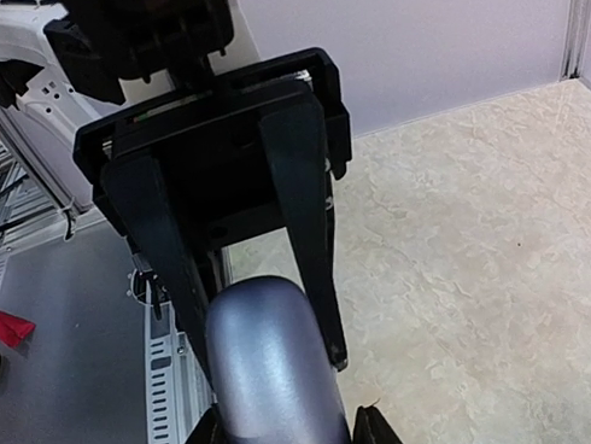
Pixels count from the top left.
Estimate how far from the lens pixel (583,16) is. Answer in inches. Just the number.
22.9

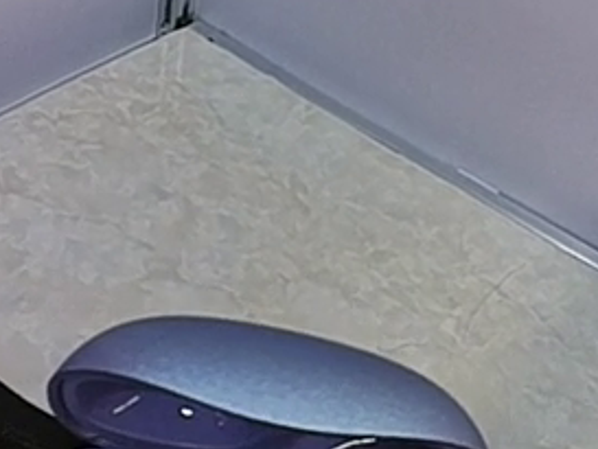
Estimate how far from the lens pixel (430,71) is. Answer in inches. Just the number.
26.3

